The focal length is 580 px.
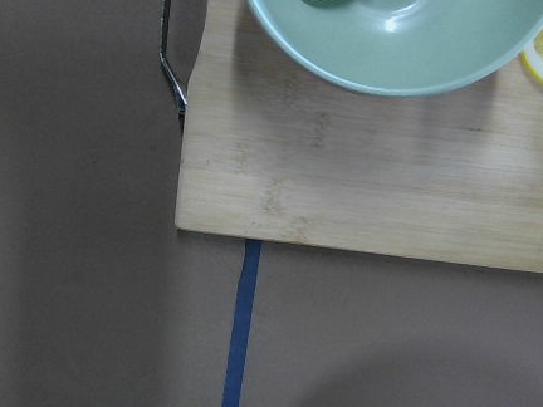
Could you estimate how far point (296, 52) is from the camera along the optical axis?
230 mm

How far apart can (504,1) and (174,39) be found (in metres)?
0.166

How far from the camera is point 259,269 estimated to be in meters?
0.329

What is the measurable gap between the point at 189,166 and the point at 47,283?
107 millimetres

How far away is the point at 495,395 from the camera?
0.340m

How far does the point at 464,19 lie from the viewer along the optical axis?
0.845 feet

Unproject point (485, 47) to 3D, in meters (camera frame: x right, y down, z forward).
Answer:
(0.090, -0.066, 0.240)

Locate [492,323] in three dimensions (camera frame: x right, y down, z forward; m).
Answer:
(0.125, 0.068, 0.333)

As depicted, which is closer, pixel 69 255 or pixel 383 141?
pixel 383 141

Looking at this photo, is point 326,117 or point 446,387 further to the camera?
point 446,387

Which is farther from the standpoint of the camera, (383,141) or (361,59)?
(383,141)

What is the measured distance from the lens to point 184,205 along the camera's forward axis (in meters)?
0.313

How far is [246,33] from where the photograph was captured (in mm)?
298

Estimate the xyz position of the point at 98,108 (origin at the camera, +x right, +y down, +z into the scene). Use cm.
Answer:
(-9.4, -5.2, 31.6)

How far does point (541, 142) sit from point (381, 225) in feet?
0.315

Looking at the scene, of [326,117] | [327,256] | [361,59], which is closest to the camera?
[361,59]

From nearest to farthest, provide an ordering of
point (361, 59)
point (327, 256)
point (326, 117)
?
point (361, 59) → point (326, 117) → point (327, 256)

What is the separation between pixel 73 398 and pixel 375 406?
0.174 metres

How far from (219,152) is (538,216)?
0.578 feet

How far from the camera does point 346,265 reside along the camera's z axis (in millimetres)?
328

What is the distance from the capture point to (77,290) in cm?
33.3

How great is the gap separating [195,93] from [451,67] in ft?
0.432

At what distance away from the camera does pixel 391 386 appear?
0.339 meters
